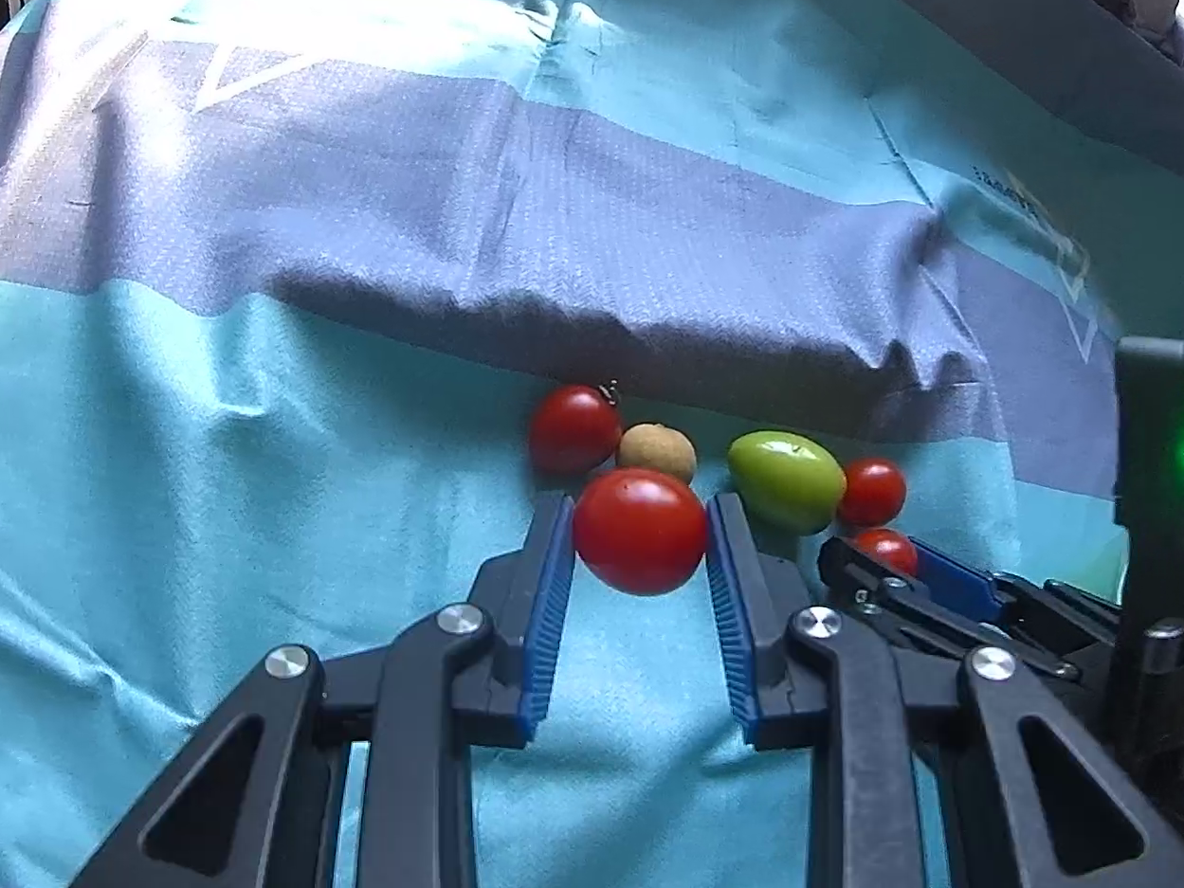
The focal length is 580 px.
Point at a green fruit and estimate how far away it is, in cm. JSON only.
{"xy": [789, 479], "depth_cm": 18.9}
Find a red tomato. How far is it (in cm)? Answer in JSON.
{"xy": [636, 525], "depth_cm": 11.1}
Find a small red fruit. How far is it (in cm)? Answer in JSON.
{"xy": [889, 547], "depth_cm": 19.0}
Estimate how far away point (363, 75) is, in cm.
23.5
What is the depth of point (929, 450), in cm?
23.1
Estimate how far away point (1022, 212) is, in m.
0.411
